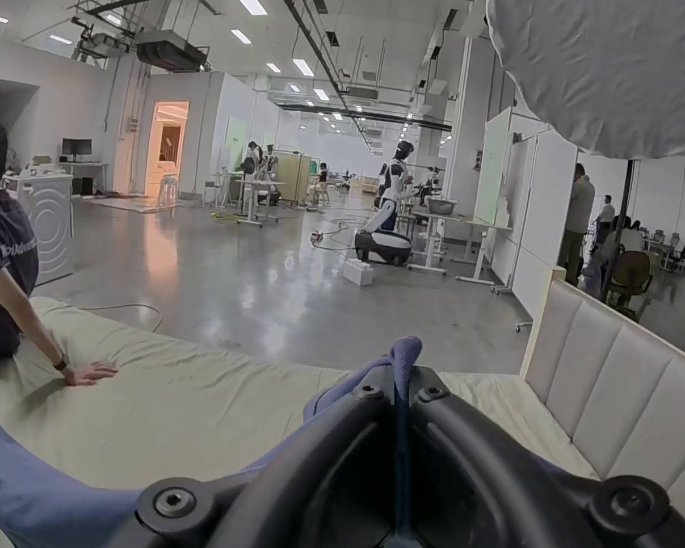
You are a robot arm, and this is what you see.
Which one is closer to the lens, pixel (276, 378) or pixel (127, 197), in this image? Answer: Pixel (276, 378), it seems.
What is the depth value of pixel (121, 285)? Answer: Looks like 252 centimeters.
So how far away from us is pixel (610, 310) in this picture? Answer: The camera is 59 centimeters from pixel (610, 310).
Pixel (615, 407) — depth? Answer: About 49 centimeters from the camera.
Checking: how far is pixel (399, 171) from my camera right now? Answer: Depth: 381 centimeters.
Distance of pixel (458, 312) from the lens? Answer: Close to 272 centimeters.
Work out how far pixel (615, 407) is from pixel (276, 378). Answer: Around 87 centimeters, point to point.
